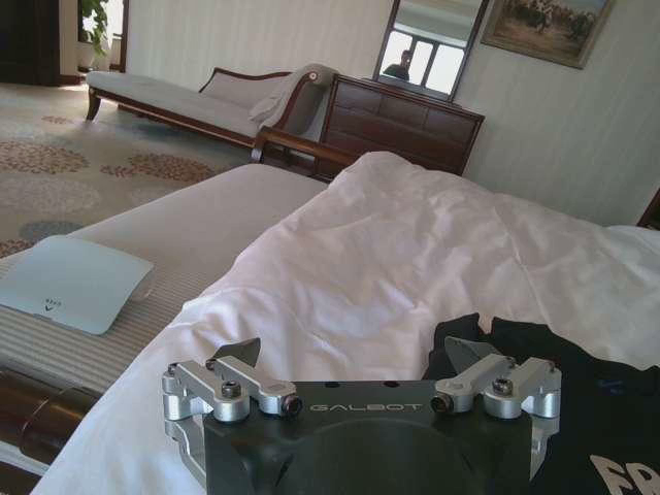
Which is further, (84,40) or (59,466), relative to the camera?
(84,40)

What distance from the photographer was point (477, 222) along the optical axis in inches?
42.55

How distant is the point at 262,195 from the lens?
4.625ft

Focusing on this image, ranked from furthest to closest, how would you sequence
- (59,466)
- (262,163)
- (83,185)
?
(83,185), (262,163), (59,466)

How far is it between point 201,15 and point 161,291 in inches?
143.55

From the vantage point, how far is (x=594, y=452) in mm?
415

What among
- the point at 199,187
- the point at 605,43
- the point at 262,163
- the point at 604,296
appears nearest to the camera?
the point at 604,296

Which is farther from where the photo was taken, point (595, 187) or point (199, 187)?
point (595, 187)

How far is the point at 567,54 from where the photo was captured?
3.103 metres

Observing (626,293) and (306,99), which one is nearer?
(626,293)

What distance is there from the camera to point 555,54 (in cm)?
312.0

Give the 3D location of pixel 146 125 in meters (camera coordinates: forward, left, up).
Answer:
(3.664, 1.677, 1.162)

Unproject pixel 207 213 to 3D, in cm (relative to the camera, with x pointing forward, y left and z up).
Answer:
(115.1, 35.1, 11.2)

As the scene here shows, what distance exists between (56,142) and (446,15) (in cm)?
298.3

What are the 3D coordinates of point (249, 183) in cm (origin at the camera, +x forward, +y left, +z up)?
(149.0, 30.4, 25.8)

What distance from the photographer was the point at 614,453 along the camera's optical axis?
42.2cm

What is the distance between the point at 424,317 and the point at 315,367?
0.684ft

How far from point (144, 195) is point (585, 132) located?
130.96 inches

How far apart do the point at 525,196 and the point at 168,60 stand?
11.400ft

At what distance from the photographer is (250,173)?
160.4 centimetres

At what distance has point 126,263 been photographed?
0.701m

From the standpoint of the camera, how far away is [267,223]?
1209mm

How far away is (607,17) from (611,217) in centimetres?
154.9
